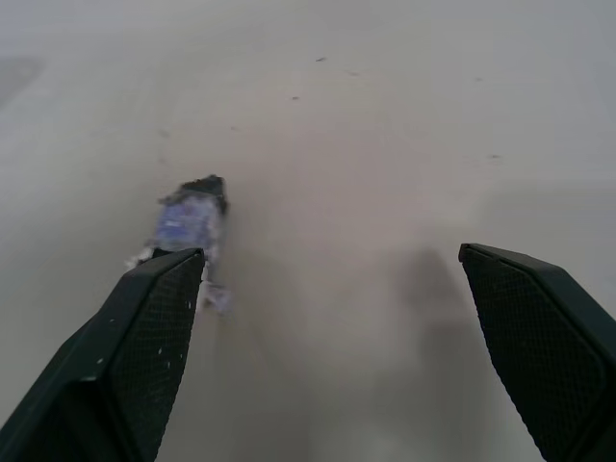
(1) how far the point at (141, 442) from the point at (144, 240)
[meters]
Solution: 0.076 m
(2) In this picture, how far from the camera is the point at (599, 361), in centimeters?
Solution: The point at (599, 361) sits about 5.6 cm away.
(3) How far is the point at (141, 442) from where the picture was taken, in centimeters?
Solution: It's roughly 6.3 cm from the lens.
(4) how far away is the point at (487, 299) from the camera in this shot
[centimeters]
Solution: Close to 8.9 cm.
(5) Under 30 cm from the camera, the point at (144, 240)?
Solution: yes
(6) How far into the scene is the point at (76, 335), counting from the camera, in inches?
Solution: Close to 2.4 in.
